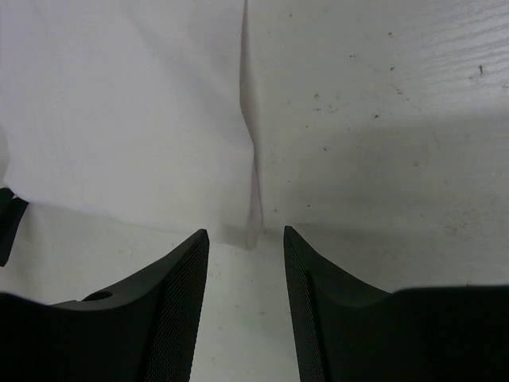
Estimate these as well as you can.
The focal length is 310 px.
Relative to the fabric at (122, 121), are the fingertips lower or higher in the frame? In the frame, the fingertips appear lower than the fabric at (122, 121).
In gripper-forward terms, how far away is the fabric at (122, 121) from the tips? 101mm along the approach axis.
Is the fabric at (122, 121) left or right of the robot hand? Hmm, left.
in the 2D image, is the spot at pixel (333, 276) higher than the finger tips No.
